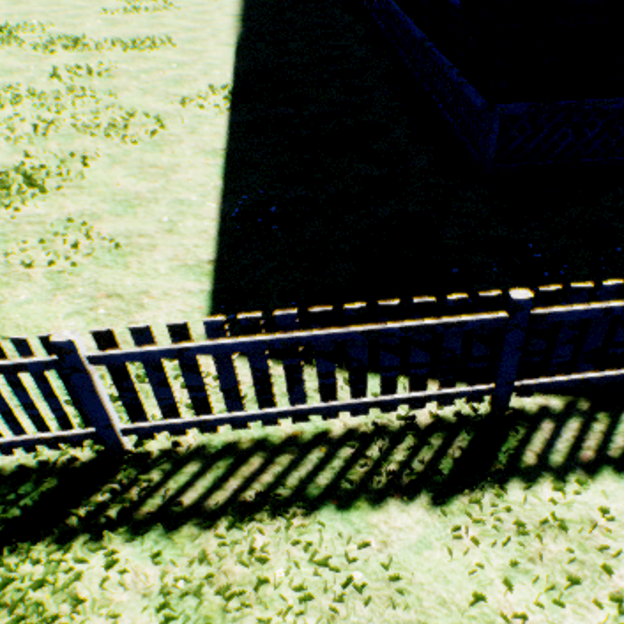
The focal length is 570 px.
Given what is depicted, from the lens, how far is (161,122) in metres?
12.5

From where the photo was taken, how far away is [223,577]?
13.3 ft

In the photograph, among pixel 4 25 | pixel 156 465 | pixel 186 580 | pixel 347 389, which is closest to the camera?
pixel 186 580

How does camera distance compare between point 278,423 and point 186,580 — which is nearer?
point 186,580

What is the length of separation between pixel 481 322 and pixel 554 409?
53.3 inches

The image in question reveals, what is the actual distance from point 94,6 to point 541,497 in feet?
79.2

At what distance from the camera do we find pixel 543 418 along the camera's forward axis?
5077 mm

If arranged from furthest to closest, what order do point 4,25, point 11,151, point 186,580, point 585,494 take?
point 4,25, point 11,151, point 585,494, point 186,580

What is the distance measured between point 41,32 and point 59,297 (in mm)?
15486

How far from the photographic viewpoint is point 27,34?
1967 centimetres

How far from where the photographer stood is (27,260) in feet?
27.1

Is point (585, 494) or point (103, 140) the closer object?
point (585, 494)

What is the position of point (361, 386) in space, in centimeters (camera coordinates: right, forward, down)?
(46, 501, 70)

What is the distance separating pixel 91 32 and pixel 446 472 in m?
19.3

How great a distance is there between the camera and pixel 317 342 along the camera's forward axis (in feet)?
15.3

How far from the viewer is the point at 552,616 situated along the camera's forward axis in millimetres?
3512

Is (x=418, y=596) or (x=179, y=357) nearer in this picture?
(x=418, y=596)

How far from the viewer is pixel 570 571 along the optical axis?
12.4 ft

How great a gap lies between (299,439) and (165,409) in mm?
1196

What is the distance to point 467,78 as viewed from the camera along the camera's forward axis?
10164 mm

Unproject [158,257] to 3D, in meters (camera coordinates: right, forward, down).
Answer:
(-1.99, 8.11, -0.63)

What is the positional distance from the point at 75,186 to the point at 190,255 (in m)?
3.25

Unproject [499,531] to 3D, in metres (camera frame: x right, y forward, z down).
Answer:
(1.48, 4.10, 1.74)
